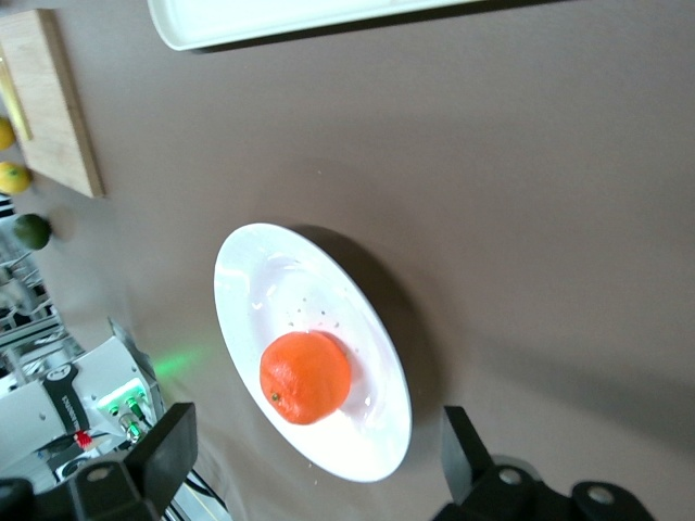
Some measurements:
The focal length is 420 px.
Relative distance to fingertips: is the orange at (305,368) or the plate at (278,284) closer?
Answer:
orange
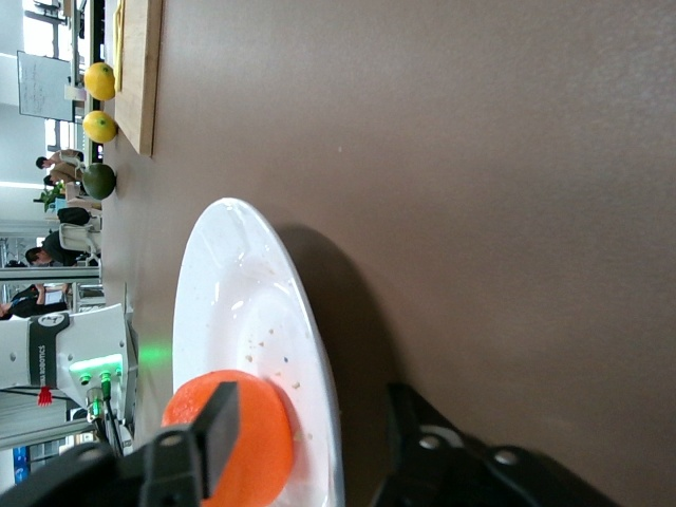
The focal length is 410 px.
Relative distance to fingertips: is the plate at (243,314) or the orange at (257,470) closer?
Answer:
orange
